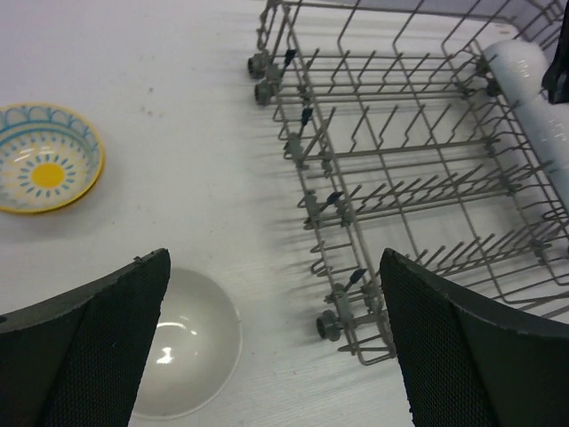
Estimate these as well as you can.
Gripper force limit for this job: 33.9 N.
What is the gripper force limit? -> The gripper force limit is 33.9 N.
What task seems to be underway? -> Loading or unloading a dish rack
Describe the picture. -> A wire dish rack with wheels sits on a pale surface beside a patterned bowl with a yellow center and a plain white dish, with dark gripper fingers at the lower edges.
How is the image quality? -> The image is somewhat soft and low in resolution, with fairly even, bright lighting.
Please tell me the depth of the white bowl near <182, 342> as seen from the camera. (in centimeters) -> approx. 35.5 cm
